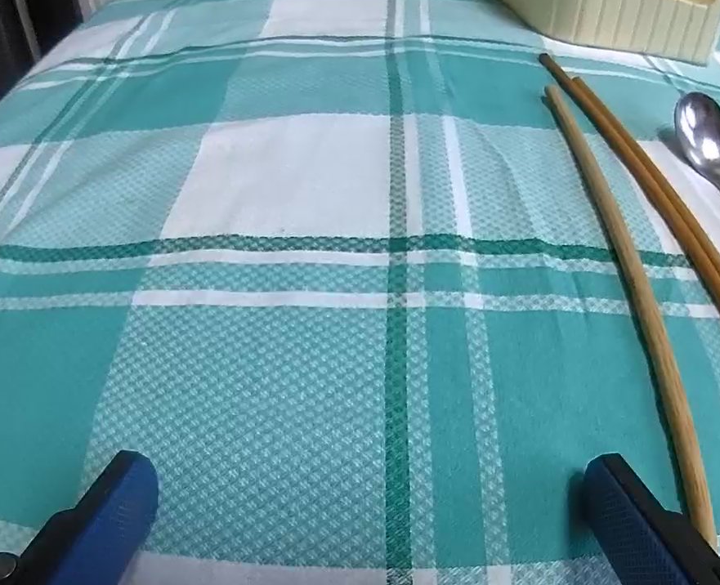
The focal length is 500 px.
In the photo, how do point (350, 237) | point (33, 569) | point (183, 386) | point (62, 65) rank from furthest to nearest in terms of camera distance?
point (62, 65)
point (350, 237)
point (183, 386)
point (33, 569)

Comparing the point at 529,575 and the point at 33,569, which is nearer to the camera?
the point at 33,569

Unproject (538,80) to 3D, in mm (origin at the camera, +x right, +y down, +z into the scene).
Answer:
(92, -111, 235)

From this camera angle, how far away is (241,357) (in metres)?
0.129

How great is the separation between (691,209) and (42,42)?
879mm

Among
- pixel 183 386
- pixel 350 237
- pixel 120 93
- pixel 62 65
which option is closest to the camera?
pixel 183 386

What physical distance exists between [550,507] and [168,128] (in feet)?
0.673

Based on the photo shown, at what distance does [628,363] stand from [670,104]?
18.9cm

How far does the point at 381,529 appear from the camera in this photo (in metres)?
0.099

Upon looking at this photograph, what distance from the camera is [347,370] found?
12.6 centimetres

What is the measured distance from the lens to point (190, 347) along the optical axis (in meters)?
0.131

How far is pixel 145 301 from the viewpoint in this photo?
0.142 metres

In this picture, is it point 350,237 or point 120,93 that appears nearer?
point 350,237

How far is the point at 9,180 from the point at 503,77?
0.245 m

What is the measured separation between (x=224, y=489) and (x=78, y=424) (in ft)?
0.149

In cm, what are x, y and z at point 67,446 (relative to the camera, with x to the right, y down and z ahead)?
(-7.6, 3.9, 11.0)

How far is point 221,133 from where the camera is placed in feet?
0.654

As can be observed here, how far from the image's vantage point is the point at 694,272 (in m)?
0.148

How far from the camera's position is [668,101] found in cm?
23.1

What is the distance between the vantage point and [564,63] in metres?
0.252

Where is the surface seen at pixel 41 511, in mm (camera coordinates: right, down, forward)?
(-79, 53, 98)

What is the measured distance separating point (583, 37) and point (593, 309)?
226mm
